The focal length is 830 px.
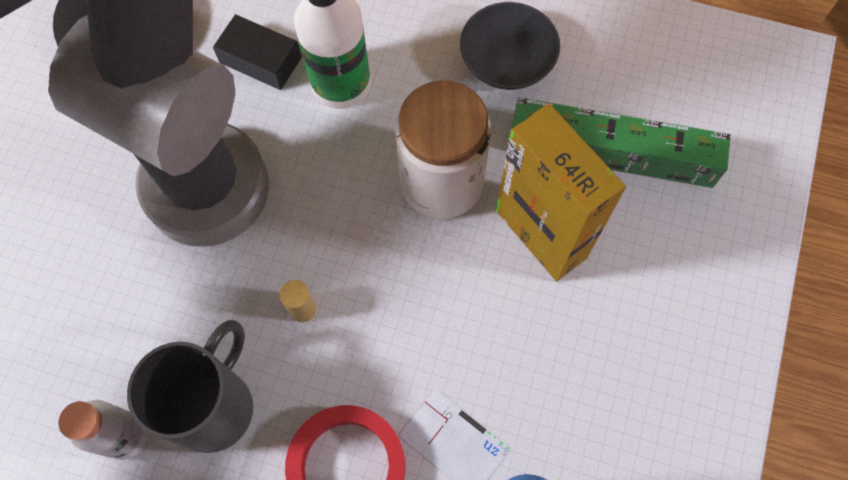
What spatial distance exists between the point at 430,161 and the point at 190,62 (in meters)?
0.21

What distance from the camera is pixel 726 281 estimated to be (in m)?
0.80

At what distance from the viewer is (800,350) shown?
1487mm

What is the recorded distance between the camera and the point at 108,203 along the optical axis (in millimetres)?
832

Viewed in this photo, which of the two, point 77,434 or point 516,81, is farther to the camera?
point 516,81

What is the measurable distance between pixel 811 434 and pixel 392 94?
40.49 inches

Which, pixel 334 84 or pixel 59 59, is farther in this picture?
pixel 334 84

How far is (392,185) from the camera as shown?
0.83m

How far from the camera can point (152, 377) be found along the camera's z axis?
0.69 metres

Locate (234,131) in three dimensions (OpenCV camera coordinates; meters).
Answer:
(-0.187, -0.107, 0.819)

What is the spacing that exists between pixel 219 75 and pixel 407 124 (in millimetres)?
162

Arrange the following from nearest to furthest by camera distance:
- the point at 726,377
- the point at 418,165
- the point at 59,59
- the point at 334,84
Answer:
the point at 59,59
the point at 418,165
the point at 726,377
the point at 334,84

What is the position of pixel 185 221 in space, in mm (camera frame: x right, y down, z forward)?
(-227, -18, 787)

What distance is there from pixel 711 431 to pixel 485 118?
1.143 feet

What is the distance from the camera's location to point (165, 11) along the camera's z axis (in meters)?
0.57

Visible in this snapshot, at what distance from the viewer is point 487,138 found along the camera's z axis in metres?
0.72

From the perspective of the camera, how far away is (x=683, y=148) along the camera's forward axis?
0.80 meters

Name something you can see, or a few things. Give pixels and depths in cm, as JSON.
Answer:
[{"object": "box", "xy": [555, 191], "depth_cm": 66.0}]
